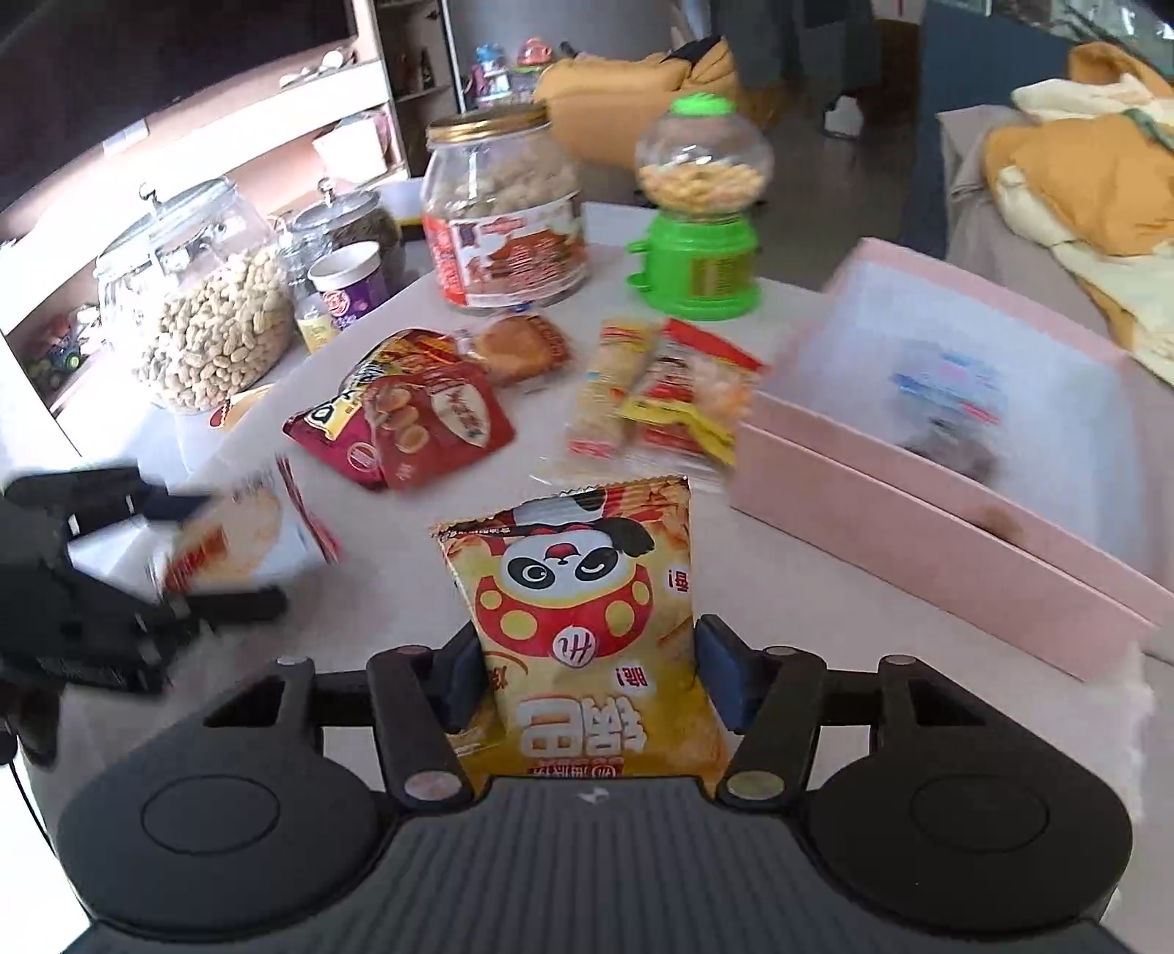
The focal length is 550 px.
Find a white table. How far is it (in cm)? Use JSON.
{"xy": [412, 573], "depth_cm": 23.5}
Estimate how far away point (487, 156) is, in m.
0.304
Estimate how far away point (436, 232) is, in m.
0.337
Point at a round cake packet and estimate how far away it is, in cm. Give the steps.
Location: (522, 349)
Edges: (480, 365), (560, 331)
Size in the image = sqrt((560 - 480)^2 + (365 - 331)^2) = 87 px
Physical size ≈ 5.1 cm
Distance = focal length * physical size / size in the image = 550 * 5.1 / 87 = 32.2 cm
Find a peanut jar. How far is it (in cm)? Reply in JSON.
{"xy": [206, 301], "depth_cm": 55.5}
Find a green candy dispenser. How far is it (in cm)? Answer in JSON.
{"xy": [698, 213], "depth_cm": 30.5}
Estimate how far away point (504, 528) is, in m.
0.118
